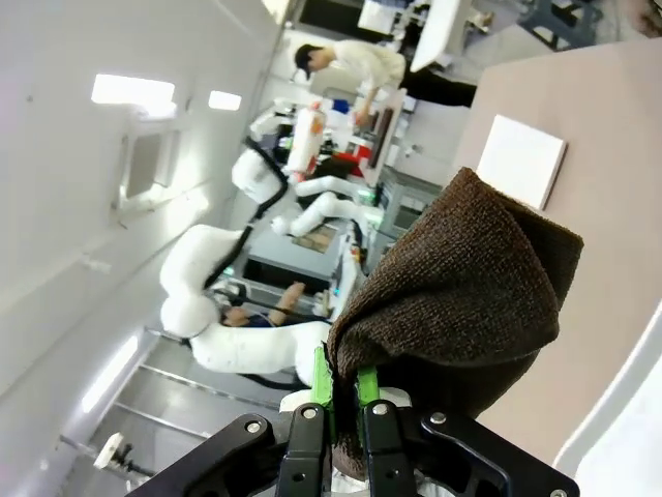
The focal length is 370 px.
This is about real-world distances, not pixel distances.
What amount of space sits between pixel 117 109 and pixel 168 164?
1.02 m

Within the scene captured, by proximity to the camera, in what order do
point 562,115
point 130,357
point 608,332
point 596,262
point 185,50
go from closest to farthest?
1. point 608,332
2. point 596,262
3. point 562,115
4. point 185,50
5. point 130,357

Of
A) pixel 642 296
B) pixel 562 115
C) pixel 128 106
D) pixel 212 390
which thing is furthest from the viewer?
pixel 212 390

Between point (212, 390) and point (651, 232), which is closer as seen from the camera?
point (651, 232)

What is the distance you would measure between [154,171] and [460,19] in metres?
2.52

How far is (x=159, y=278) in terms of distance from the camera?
11.604 ft

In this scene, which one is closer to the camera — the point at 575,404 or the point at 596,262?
the point at 575,404

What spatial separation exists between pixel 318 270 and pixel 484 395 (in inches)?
207.32

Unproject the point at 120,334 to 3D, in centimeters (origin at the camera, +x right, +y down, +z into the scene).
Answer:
(-181.6, 69.0, 287.2)

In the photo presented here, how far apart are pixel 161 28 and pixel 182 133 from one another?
1.12 meters

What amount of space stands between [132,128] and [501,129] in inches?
99.41

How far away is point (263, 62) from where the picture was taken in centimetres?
475.9

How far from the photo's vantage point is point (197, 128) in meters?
3.44

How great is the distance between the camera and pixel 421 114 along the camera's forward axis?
4732 millimetres

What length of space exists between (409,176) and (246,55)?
282.3 cm

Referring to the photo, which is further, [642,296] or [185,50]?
[185,50]

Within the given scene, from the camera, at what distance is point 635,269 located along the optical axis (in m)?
0.28

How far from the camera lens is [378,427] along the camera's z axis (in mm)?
100

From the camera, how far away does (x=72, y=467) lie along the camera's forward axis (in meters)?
2.15

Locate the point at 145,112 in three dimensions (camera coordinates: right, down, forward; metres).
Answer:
(-1.342, -1.029, 2.378)

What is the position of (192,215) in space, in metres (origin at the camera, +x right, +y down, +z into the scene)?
(-1.564, -0.441, 4.086)

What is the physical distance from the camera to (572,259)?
0.13m

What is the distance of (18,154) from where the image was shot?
1.29m
